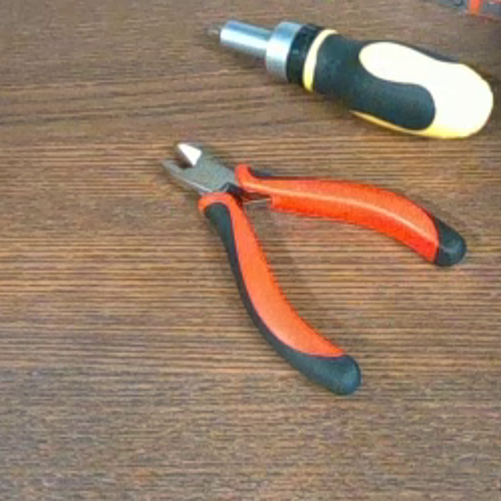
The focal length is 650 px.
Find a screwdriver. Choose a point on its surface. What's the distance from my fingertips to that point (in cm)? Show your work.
Where the fingertips would meet: at (197, 460), depth ≈ 9.5 cm
Screwdriver: at (413, 91), depth ≈ 22.6 cm
Forward = object depth - fingertip depth = 22.6 - 9.5 = 13.1 cm
Right of the fingertips ≈ 7.4 cm
Down from the fingertips ≈ -8.2 cm
Distance = sqrt(forward^2 + right^2 + down^2) = sqrt(13.1^2 + 7.4^2 + (-8.2)^2) = 17.1 cm
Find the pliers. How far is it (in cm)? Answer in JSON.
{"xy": [359, 205], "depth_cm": 22.1}
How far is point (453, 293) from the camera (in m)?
0.213
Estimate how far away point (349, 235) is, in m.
0.228
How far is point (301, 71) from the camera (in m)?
0.251
